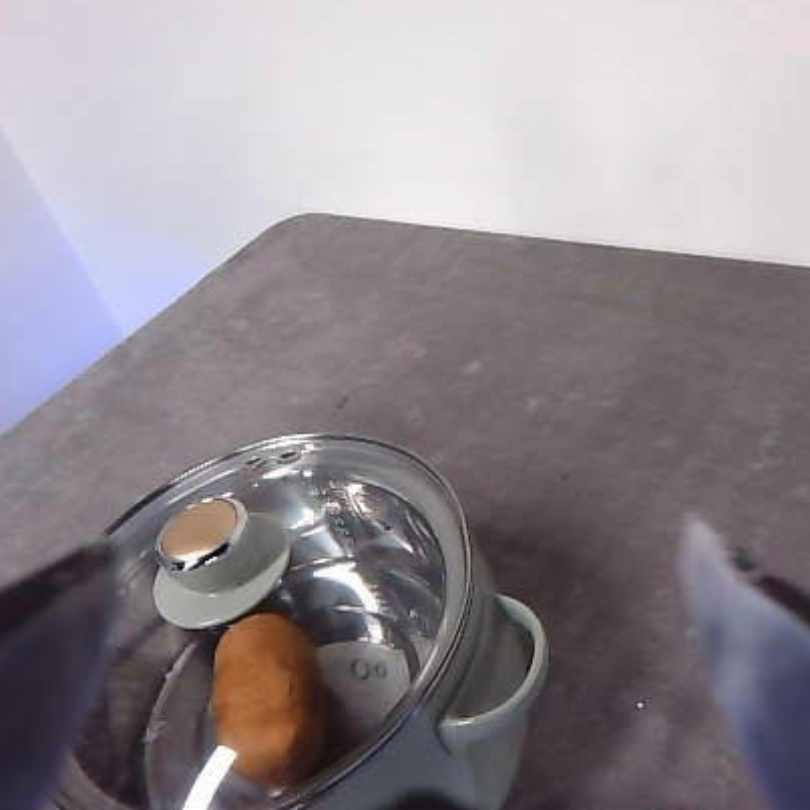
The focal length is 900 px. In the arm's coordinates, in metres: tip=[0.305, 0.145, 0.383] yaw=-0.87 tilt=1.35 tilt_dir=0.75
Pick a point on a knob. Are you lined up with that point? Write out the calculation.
Knob: at (210, 547)
Where the gripper would land if lowered straight down: below the image
Gap right in the image: about -0.144 m
Gap up in the image: about 0.229 m
Image right, in the arm's axes = (cos(yaw), sin(yaw)) = (cos(-0.87), sin(-0.87)) = (0.645, -0.764)
Image up, in the arm's axes = (-sin(yaw), cos(yaw)) = (0.764, 0.645)
Move = gap right * image right + gap up * image up = -0.144 * (0.645, -0.764) + 0.229 * (0.764, 0.645) = (0.082, 0.258) m
New position = tip + move = (0.305, 0.145) + (0.082, 0.258) = (0.387, 0.403) m
Distance to move = sqrt(0.082^2 + 0.258^2) = 0.271 m
Lined up (within 0.02 m)? 0.271 >= 0.02, so no
